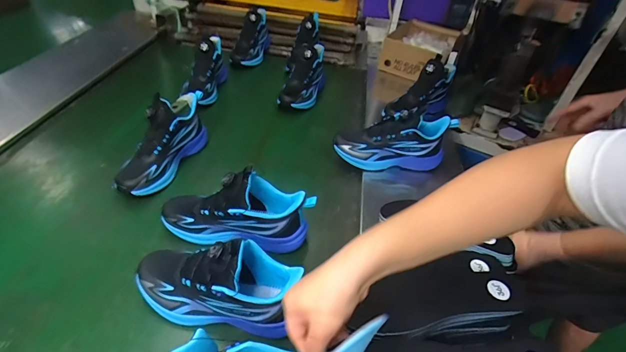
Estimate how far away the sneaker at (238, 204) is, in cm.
59.4
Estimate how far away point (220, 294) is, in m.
0.45
